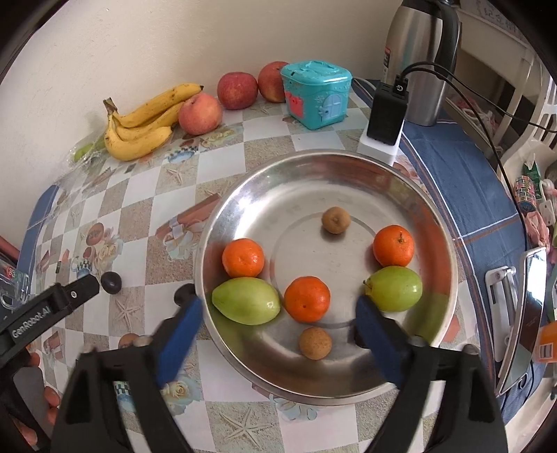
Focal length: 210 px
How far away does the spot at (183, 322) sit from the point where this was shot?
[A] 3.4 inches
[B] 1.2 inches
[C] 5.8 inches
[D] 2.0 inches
A
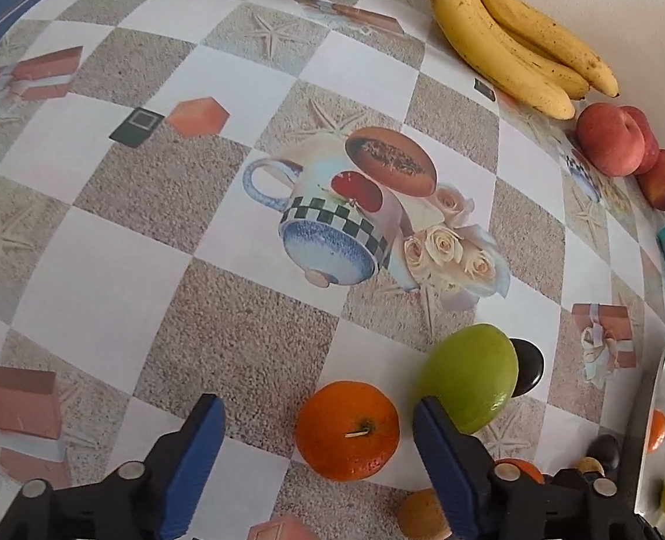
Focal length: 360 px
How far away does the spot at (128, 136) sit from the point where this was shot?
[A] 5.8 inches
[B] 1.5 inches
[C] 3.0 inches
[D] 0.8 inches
A
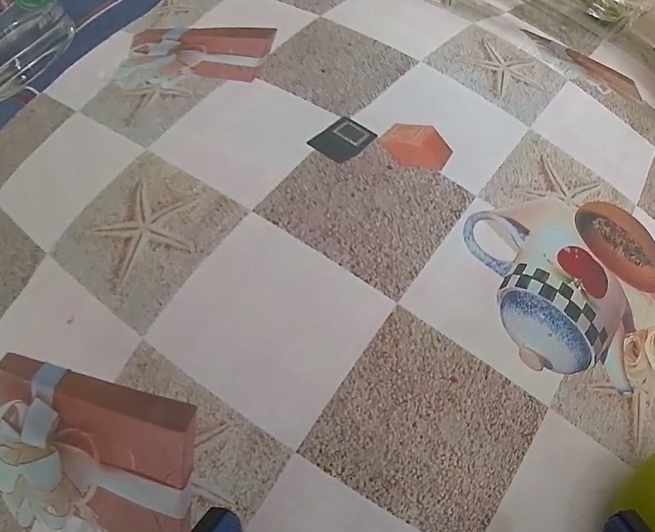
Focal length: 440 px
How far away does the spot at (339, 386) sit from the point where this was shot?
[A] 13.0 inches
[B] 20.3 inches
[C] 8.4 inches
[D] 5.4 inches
D
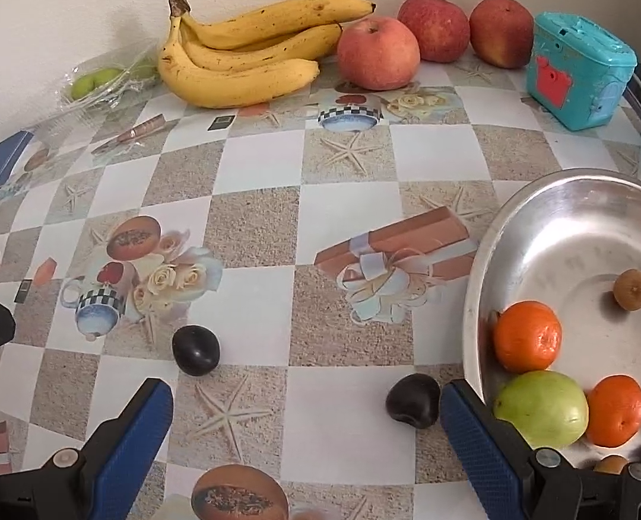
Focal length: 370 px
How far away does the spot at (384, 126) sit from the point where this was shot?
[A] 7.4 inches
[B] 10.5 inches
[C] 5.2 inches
B
